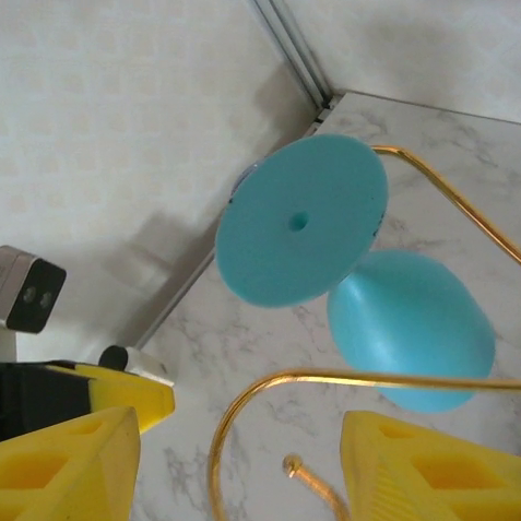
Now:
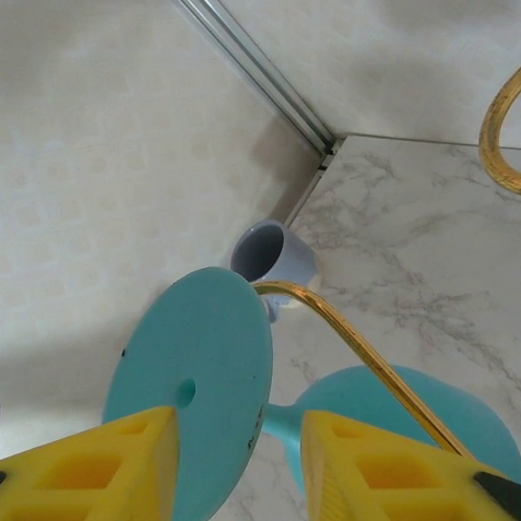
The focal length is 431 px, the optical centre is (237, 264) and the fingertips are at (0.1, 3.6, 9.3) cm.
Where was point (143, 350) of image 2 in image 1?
[249, 198]
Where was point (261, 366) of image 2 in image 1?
[379, 191]
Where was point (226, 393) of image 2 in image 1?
[344, 212]
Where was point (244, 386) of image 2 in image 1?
[361, 205]
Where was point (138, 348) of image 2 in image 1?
[244, 198]
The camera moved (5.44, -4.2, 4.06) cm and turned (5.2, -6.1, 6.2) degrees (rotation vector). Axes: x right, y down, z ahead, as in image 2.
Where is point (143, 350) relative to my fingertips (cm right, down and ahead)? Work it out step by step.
In image 1: (249, 198)
Lens distortion: small
With the camera's turn undone = (249, 198) rotated by (-5.2, 6.1, -6.2) degrees = (290, 234)
Shift in x = 290 - 143 = 147 px
Pixels from centre = 290 - 237 = 53 px
Depth = (focal length * move right - pixels from centre * move ahead) / shift = (431 * 5.44 - 53 * 4.06) / 147 = (2344.64 - 215.18) / 147 = 2129.46 / 147 = 14.5 cm
Right of the camera = (x - centre x) * depth / focal length = (143 - 237) * 14.5 / 431 = -3.2 cm
Down from the camera = (y - centre y) * depth / focal length = (350 - 264) * 14.5 / 431 = 2.9 cm
From the fingertips = (right, down, depth) - fingertips = (-3.2, 2.9, 14.5) - (0.1, 3.6, 9.3) = (-3.3, -0.7, 5.2) cm
Between the fingers? no
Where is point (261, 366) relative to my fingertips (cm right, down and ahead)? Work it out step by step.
In image 1: (379, 191)
Lens distortion: small
With the camera's turn undone = (379, 191) rotated by (-5.2, 6.1, -6.2) degrees = (423, 211)
Shift in x = 423 - 261 = 162 px
Pixels from centre = 423 - 237 = 186 px
Depth = (focal length * move right - pixels from centre * move ahead) / shift = (431 * 5.44 - 186 * 4.06) / 162 = (2344.64 - 755.16) / 162 = 1589.48 / 162 = 9.8 cm
Right of the camera = (x - centre x) * depth / focal length = (261 - 237) * 9.8 / 431 = 0.5 cm
Down from the camera = (y - centre y) * depth / focal length = (366 - 264) * 9.8 / 431 = 2.3 cm
From the fingertips = (right, down, depth) - fingertips = (0.5, 2.3, 9.8) - (0.1, 3.6, 9.3) = (0.4, -1.3, 0.5) cm
Between the fingers? maybe
